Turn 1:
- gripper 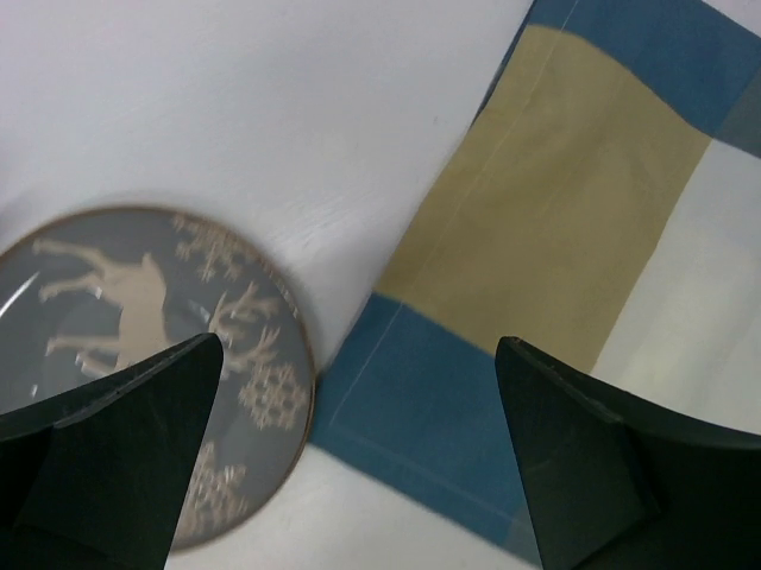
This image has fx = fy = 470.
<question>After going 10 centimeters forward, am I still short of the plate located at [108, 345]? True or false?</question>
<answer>false</answer>
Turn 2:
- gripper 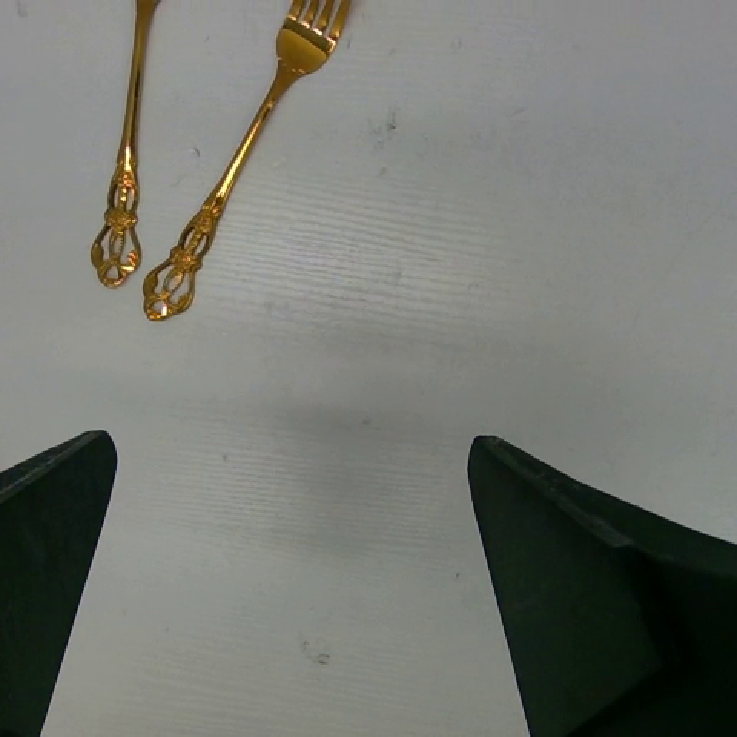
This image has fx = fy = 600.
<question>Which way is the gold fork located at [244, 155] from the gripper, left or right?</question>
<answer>left</answer>
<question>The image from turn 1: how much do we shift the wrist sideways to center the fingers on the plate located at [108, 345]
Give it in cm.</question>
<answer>16 centimeters to the left</answer>
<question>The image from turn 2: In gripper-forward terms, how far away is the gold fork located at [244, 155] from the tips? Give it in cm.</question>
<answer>19 centimeters</answer>
